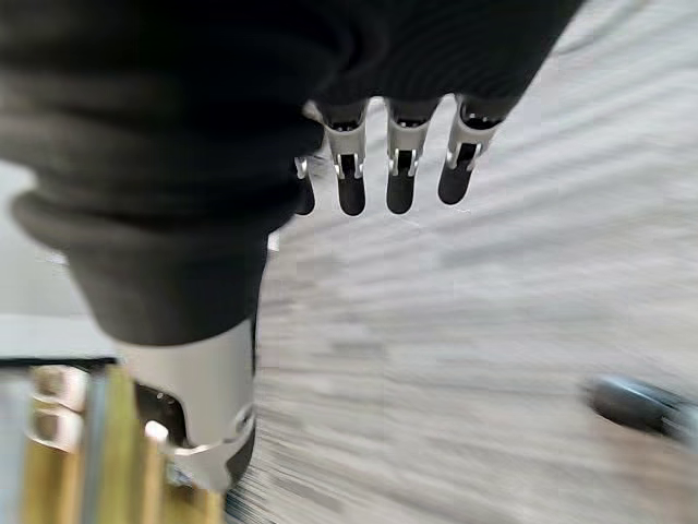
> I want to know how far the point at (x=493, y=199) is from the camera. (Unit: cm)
Around 67cm.
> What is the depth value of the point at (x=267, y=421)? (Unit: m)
It's roughly 1.07m from the lens.
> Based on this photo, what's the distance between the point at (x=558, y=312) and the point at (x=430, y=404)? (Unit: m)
It comes to 0.30m.
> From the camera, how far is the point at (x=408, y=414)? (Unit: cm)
About 73cm from the camera.
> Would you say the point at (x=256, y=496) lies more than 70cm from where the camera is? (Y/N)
Y
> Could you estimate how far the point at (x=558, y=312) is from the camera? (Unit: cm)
About 56cm from the camera.
